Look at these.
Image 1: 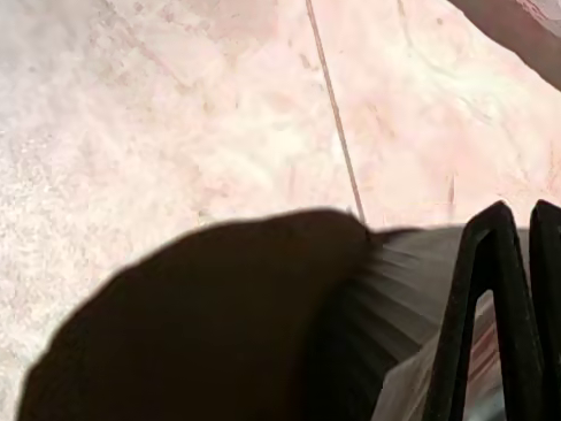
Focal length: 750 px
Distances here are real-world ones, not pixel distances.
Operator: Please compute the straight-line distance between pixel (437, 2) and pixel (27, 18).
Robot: about 24.1 cm
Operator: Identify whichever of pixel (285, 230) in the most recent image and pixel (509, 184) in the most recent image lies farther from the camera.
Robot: pixel (509, 184) in the most recent image
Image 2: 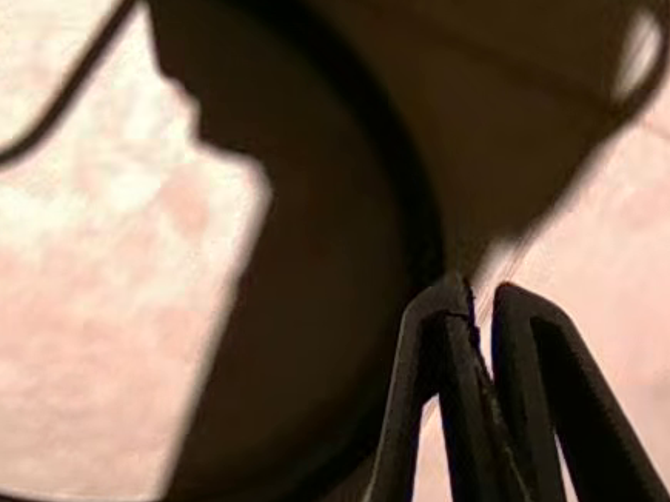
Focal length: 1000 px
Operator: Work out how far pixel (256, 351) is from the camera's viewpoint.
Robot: about 37.6 cm
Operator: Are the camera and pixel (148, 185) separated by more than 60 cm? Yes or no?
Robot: no
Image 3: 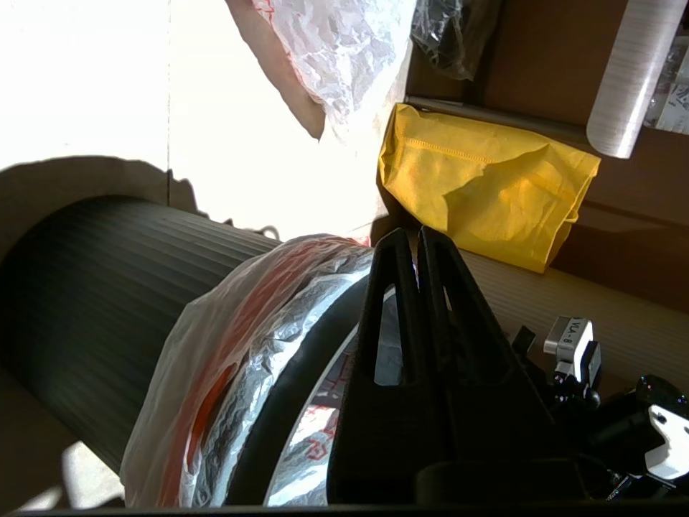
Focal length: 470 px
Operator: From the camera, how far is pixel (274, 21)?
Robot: about 46.6 cm
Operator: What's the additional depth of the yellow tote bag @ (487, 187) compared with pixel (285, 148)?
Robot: about 14.4 cm
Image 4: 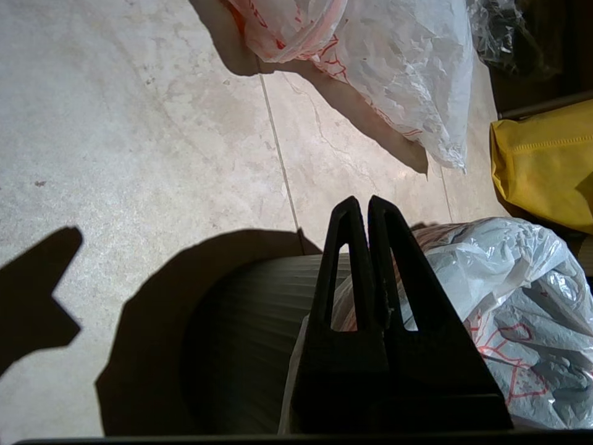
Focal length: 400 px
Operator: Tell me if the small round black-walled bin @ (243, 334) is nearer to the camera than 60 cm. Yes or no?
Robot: yes
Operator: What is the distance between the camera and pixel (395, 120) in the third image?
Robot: about 78.8 cm
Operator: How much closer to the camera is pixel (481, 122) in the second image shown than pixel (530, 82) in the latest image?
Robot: 36.0 cm
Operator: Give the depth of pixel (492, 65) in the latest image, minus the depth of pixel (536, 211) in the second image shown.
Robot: 32.8 cm
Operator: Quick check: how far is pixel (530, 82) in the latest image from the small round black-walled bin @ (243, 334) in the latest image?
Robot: about 69.2 cm
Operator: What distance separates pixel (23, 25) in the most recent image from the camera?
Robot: about 31.2 cm
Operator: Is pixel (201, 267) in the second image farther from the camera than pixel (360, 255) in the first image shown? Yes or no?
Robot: no
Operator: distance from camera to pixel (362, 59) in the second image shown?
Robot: about 31.6 cm
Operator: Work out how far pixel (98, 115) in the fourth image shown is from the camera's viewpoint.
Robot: about 34.1 cm
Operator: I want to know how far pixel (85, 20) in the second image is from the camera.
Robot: about 31.1 cm
